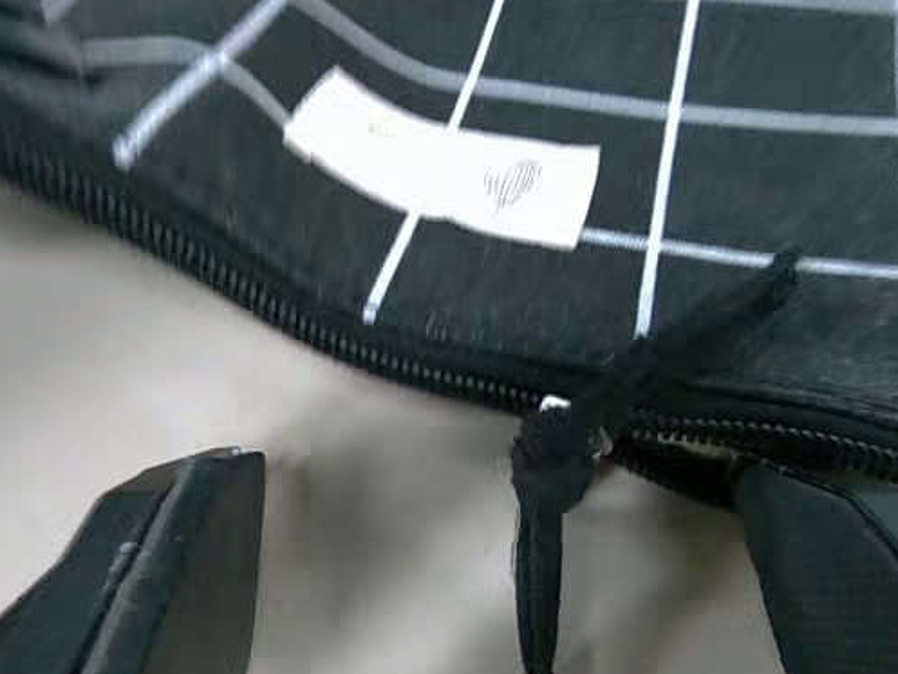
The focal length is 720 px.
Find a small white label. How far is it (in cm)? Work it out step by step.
Pixel: (512, 188)
Endpoints: (294, 117), (588, 205)
Size in the image = √((588 - 294)² + (205 - 117)²) = 307 px
Actual size ≈ 5.2 cm
Distance = focal length · actual size / size in the image = 720 · 5.2 / 307 = 12.2 cm
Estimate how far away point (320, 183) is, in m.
0.116
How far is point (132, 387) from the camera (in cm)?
12.2
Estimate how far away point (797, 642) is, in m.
0.080
